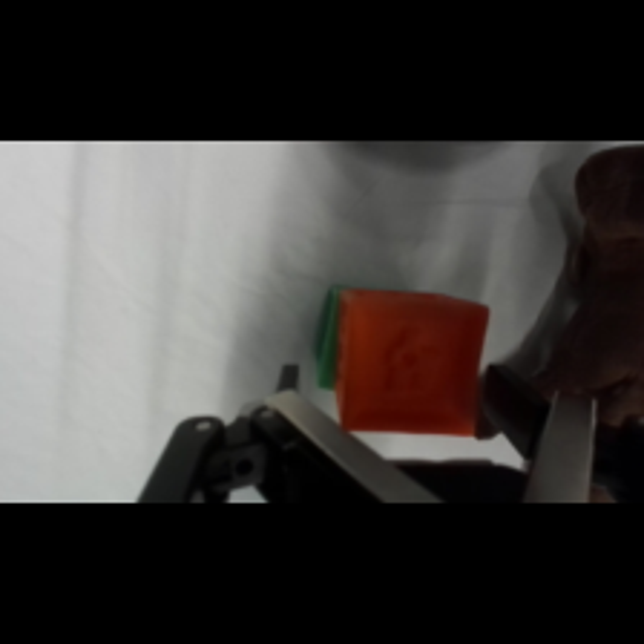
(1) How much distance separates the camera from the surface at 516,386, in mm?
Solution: 129 mm
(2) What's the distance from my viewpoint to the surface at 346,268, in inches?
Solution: 8.9 in
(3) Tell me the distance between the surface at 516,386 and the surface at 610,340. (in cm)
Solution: 10.5 cm
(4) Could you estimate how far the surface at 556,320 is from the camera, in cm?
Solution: 23.6 cm
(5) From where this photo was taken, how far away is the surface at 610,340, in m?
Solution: 0.189 m
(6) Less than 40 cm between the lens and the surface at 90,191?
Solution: Yes
